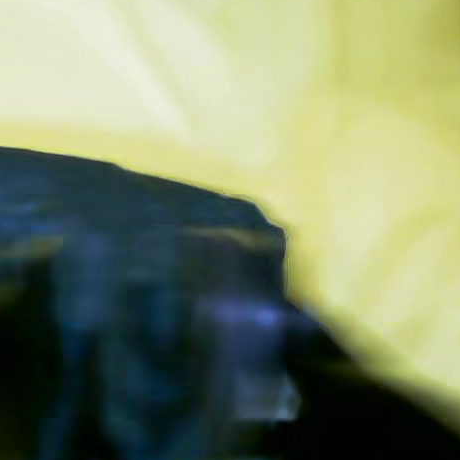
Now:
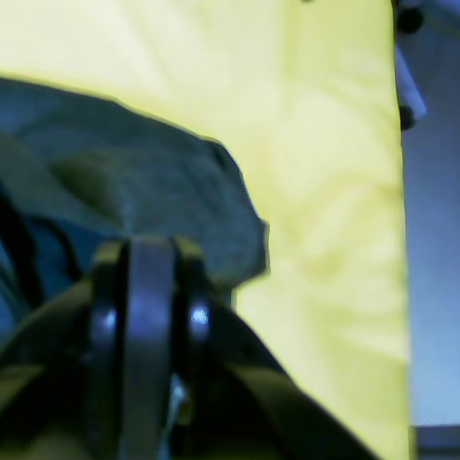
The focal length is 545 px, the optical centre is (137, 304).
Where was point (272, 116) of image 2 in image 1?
[322, 145]
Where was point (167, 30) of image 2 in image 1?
[183, 49]
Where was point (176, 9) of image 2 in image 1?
[193, 20]
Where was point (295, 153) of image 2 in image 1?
[353, 190]
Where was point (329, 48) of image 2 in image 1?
[390, 47]
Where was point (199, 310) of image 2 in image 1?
on the gripper
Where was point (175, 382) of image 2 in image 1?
on the gripper
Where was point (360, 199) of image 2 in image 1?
[440, 242]
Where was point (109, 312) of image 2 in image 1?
on the gripper
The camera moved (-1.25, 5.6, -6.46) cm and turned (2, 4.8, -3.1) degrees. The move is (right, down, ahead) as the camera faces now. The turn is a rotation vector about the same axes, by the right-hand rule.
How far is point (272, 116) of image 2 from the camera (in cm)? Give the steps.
In image 1: (322, 145)
Lens distortion: small
With the camera's turn undone = (322, 145) rotated by (-2, -4.8, 3.1) degrees = (278, 178)
Parallax in y = 178 - 116 = 62 px
Pixels from centre = 178 - 304 = -126 px
Depth = (focal length * move down - pixels from centre * move ahead) / parallax = (545 * 5.6 - (-126) * (-6.46)) / 62 = (3052 - 813.96) / 62 = 2238.04 / 62 = 36.1 cm
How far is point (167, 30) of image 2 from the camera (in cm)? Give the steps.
In image 1: (183, 49)
Lens distortion: small
With the camera's turn undone = (183, 49) rotated by (-2, -4.8, 3.1) degrees = (150, 74)
Parallax in y = 74 - 30 = 44 px
Pixels from centre = 74 - 304 = -230 px
Depth = (focal length * move down - pixels from centre * move ahead) / parallax = (545 * 5.6 - (-230) * (-6.46)) / 44 = (3052 - 1485.8) / 44 = 1566.2 / 44 = 35.6 cm
